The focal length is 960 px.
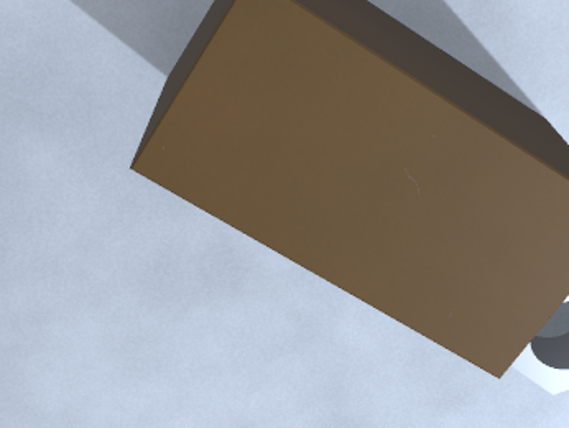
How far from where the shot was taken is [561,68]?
0.24m

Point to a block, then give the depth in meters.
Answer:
(375,160), 0.181 meters

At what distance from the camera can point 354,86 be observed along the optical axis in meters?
0.17

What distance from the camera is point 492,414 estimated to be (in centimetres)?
28.2

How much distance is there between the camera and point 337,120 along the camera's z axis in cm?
17.8

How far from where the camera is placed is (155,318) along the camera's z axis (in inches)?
10.59

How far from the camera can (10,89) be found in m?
0.24

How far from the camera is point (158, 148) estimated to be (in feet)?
0.59
